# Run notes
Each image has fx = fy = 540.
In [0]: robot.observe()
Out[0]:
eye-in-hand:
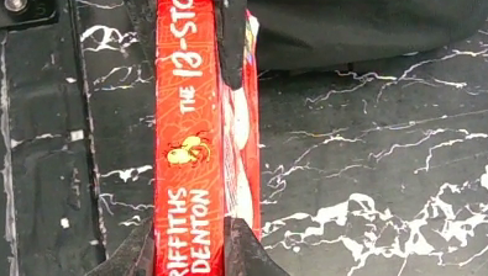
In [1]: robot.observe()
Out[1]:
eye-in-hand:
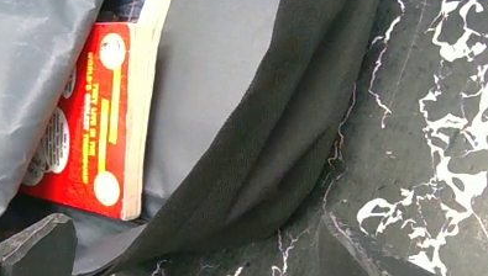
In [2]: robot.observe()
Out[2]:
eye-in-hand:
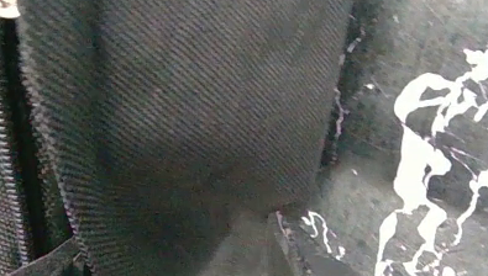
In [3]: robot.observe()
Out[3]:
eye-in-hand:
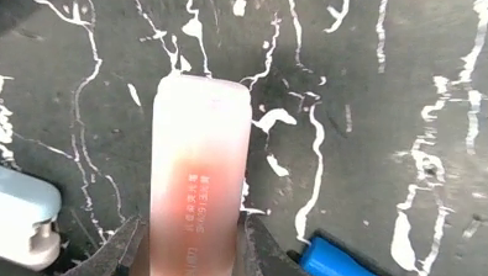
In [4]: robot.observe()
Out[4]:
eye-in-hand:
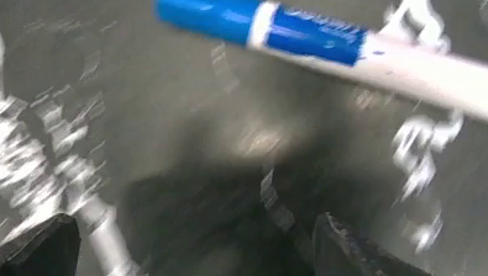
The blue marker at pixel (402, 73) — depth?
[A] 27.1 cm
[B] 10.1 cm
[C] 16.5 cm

C

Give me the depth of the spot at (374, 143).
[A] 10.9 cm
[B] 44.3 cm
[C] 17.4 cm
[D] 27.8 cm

C

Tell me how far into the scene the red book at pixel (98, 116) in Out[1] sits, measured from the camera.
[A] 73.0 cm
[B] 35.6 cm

B

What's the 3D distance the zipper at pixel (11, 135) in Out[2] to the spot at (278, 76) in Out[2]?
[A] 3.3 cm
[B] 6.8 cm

B

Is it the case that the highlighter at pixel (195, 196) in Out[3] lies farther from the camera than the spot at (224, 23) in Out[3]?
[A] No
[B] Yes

A

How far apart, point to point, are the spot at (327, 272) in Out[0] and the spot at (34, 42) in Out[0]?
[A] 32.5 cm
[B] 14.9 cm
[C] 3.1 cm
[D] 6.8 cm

A

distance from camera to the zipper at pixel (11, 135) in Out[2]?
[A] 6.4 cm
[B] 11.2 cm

B

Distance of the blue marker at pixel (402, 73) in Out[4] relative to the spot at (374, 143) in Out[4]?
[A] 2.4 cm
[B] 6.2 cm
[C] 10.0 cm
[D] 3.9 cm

A

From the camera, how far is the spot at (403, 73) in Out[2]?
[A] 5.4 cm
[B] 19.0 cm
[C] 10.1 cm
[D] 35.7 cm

B

